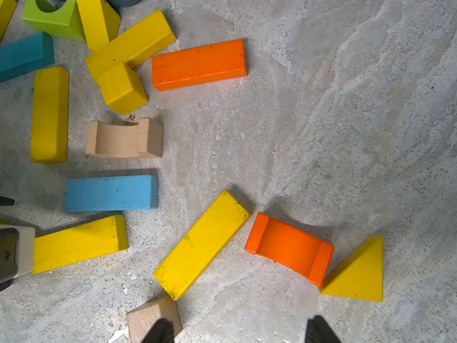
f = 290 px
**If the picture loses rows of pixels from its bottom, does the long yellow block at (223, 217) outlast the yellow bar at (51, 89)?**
No

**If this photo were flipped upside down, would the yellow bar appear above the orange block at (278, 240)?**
No

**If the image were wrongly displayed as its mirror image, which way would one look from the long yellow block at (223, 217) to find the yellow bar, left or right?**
Right

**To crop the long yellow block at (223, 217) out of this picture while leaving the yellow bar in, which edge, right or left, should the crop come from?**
Right

